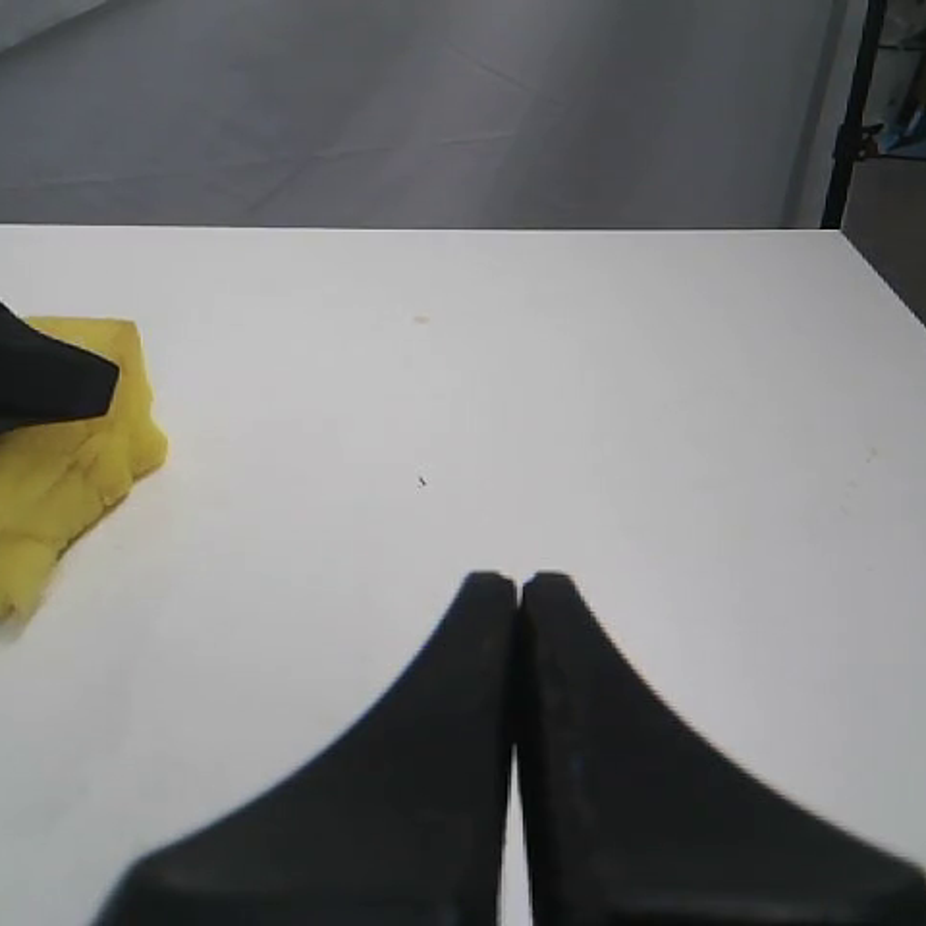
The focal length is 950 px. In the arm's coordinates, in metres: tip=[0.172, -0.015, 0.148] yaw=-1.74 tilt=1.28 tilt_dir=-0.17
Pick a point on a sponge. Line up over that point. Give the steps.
Sponge: pixel (6, 506)
Spot straight below the gripper: below the image
Gap right in the image ≈ -0.172 m
Gap up in the image ≈ 0.177 m
Image right, in the arm's axes = (cos(yaw), sin(yaw)) = (cos(-1.74), sin(-1.74)) = (-0.168, -0.986)
Image up, in the arm's axes = (-sin(yaw), cos(yaw)) = (0.986, -0.168)
Move = gap right × image right + gap up × image up = -0.172 × (-0.168, -0.986) + 0.177 × (0.986, -0.168) = (0.203, 0.140) m
Goal = tip + move = (0.172, -0.015) + (0.203, 0.140) = (0.375, 0.125) m
Length of the move = √(0.203² + 0.140²) = 0.247 m
Lined up to begin with (within 0.02 m)? 0.247 ≥ 0.02, so no
